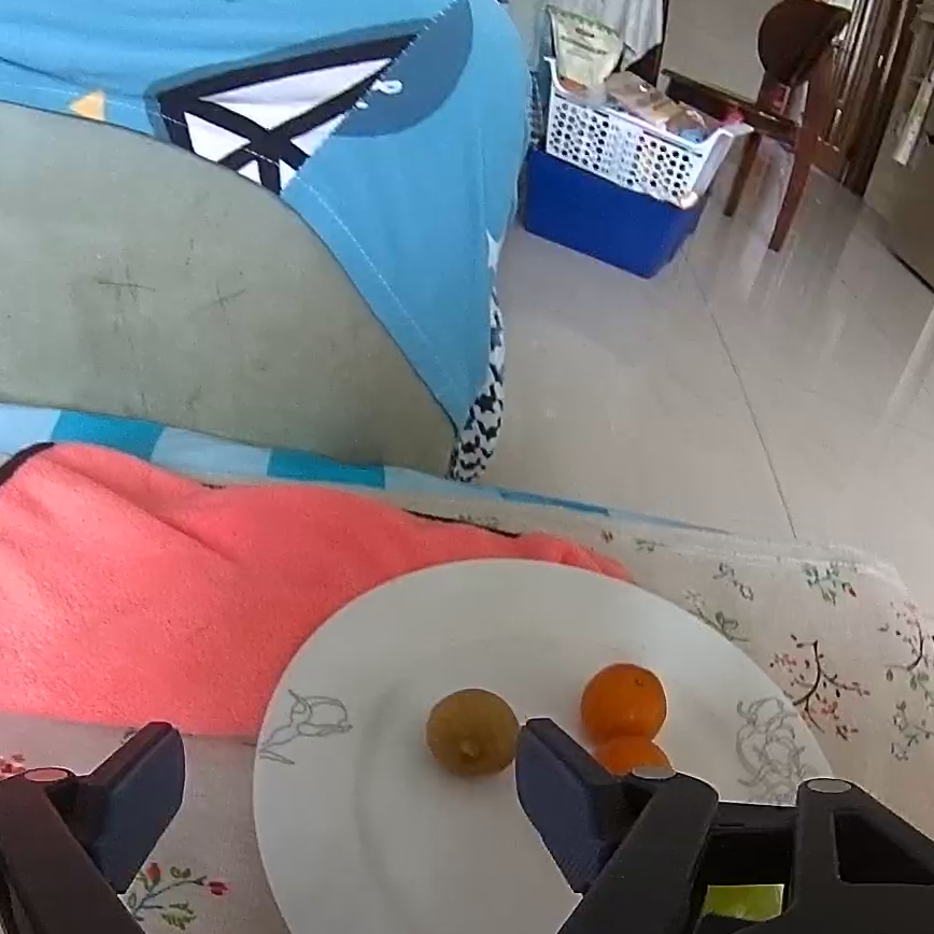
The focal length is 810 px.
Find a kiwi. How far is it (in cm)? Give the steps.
Pixel: (471, 731)
Opposite edges: (471, 689), (471, 777)
Span in pixels = 777 − 689 = 88 px
True span ≈ 2.8 cm
Depth = focal length × true span ÷ span in pixels = 810 × 2.8 ÷ 88 = 25.8 cm
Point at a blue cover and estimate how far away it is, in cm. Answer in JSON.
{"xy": [138, 47], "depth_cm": 28.4}
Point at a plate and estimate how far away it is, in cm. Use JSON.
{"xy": [353, 865], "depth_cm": 21.5}
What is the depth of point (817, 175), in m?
3.52
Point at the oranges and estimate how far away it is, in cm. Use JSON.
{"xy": [622, 703], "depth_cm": 25.4}
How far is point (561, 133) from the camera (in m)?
1.53
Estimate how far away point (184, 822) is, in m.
0.23
